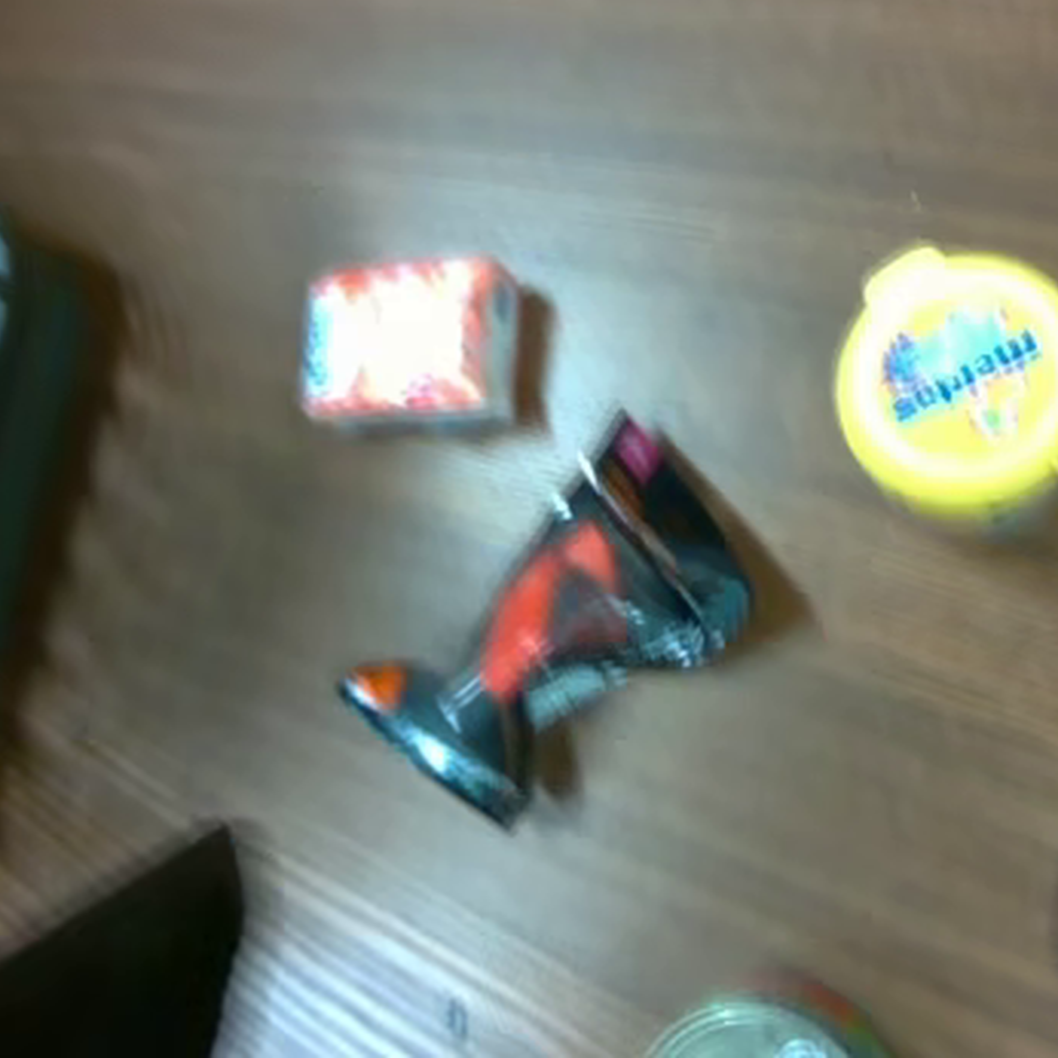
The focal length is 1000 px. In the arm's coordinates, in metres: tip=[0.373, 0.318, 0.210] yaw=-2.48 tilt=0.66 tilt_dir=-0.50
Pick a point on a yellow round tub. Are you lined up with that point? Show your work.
Yellow round tub: pixel (967, 383)
Going straight down, the gripper lands at: (880, 737)
Error right in the picture ≈ 0.030 m
Error up in the picture ≈ 0.081 m
Picture right, in the arm's axes = (cos(yaw), sin(yaw)) = (cos(-2.48), sin(-2.48)) = (-0.789, -0.614)
Picture up, in the arm's axes = (-sin(yaw), cos(yaw)) = (0.614, -0.789)
Move = error right · picture right + error up · picture up = 0.030 · (-0.789, -0.614) + 0.081 · (0.614, -0.789) = (0.026, -0.082) m
New position = tip + move = (0.373, 0.318) + (0.026, -0.082) = (0.399, 0.236) m
Distance to move = √(0.026² + (-0.082)²) = 0.086 m
Lined up (within 0.02 m)? 0.086 ≥ 0.02, so no
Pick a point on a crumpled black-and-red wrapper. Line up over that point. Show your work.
Crumpled black-and-red wrapper: pixel (554, 619)
Going straight down, the gripper lands at: (880, 737)
Error right in the picture ≈ -0.096 m
Error up in the picture ≈ 0.035 m
Picture right, in the arm's axes = (cos(yaw), sin(yaw)) = (cos(-2.48), sin(-2.48)) = (-0.789, -0.614)
Picture up, in the arm's axes = (-sin(yaw), cos(yaw)) = (0.614, -0.789)
Move = error right · picture right + error up · picture up = -0.096 · (-0.789, -0.614) + 0.035 · (0.614, -0.789) = (0.097, 0.031) m
New position = tip + move = (0.373, 0.318) + (0.097, 0.031) = (0.470, 0.349) m
Distance to move = √(0.097² + 0.031²) = 0.102 m
Lined up before moving (within 0.02 m)? 0.102 ≥ 0.02, so no
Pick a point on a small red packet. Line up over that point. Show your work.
Small red packet: pixel (408, 344)
Going straight down, the gripper lands at: (880, 737)
Error right in the picture ≈ -0.151 m
Error up in the picture ≈ 0.127 m
Picture right, in the arm's axes = (cos(yaw), sin(yaw)) = (cos(-2.48), sin(-2.48)) = (-0.789, -0.614)
Picture up, in the arm's axes = (-sin(yaw), cos(yaw)) = (0.614, -0.789)
Move = error right · picture right + error up · picture up = -0.151 · (-0.789, -0.614) + 0.127 · (0.614, -0.789) = (0.197, -0.007) m
New position = tip + move = (0.373, 0.318) + (0.197, -0.007) = (0.570, 0.311) m
Distance to move = √(0.197² + (-0.007)²) = 0.197 m
Lined up before moving (within 0.02 m)? 0.197 ≥ 0.02, so no
